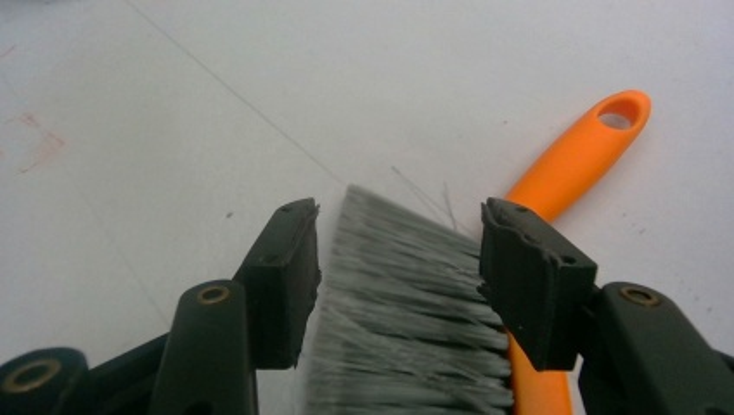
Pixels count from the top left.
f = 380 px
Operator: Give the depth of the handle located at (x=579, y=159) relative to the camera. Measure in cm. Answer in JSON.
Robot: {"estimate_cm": 16.3}
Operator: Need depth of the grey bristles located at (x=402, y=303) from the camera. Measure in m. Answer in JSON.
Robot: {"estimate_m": 0.140}
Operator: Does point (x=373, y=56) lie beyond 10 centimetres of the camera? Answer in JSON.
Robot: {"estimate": true}
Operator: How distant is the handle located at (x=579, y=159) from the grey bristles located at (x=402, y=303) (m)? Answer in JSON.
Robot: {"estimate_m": 0.099}
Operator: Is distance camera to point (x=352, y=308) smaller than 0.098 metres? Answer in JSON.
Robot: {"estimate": false}
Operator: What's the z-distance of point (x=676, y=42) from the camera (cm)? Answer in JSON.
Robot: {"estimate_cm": 22.2}
